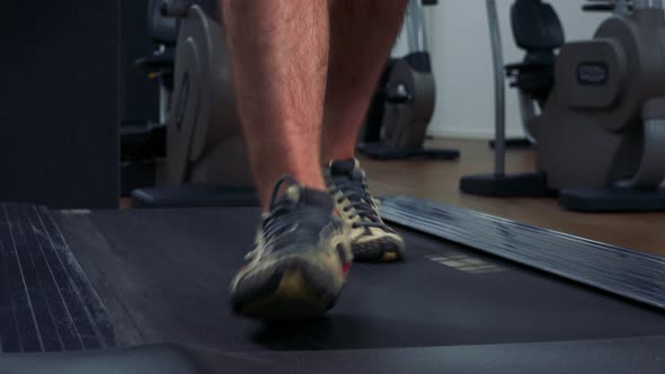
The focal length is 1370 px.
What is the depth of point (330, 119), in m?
1.995
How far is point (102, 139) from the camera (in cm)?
261.1
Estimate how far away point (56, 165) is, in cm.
258.2
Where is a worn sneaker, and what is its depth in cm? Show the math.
Pixel: (294, 258)
Opposite edges: (268, 319), (322, 192)
Size in the image = sqrt((322 - 268)^2 + (319 - 192)^2) = 138 px
Actual size ≈ 13.9 cm
Distance from the camera = focal length * actual size / size in the image = 1370 * 13.9 / 138 = 138.0 cm
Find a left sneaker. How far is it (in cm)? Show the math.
Pixel: (362, 214)
Opposite edges: (334, 160), (387, 261)
Size in the image = sqrt((387 - 334)^2 + (261 - 160)^2) = 114 px
Actual size ≈ 15.1 cm
Distance from the camera = focal length * actual size / size in the image = 1370 * 15.1 / 114 = 181.5 cm
